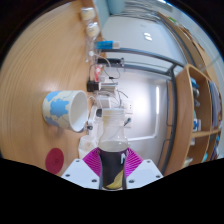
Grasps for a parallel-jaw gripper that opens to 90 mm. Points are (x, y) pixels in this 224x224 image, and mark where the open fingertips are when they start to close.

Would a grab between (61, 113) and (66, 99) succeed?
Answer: No

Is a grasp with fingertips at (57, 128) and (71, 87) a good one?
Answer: Yes

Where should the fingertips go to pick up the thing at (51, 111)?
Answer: [[63, 132], [65, 87]]

